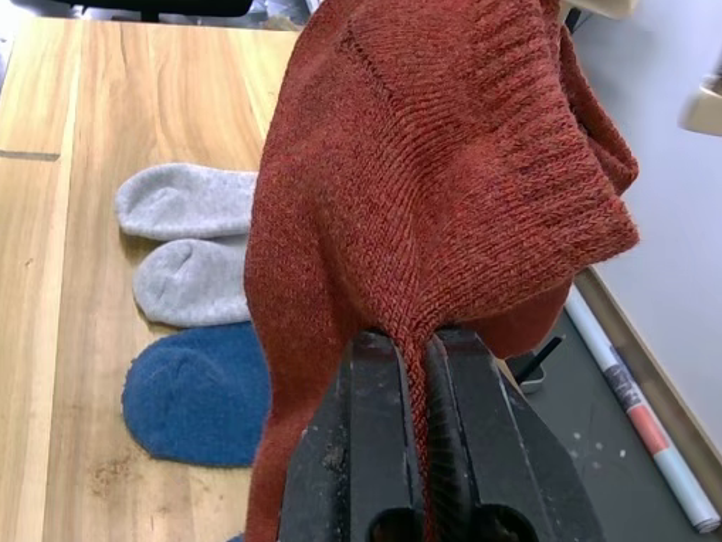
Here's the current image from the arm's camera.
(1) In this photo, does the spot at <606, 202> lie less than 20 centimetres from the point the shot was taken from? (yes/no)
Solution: yes
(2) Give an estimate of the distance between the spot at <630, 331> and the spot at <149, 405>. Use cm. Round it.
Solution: 121 centimetres
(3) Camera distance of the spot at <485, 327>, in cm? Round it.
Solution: 10 centimetres
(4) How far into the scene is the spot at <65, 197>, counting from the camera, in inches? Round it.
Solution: 14 inches
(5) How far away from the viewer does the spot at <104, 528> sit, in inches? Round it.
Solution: 9 inches
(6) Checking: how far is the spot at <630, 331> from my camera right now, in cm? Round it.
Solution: 123 centimetres
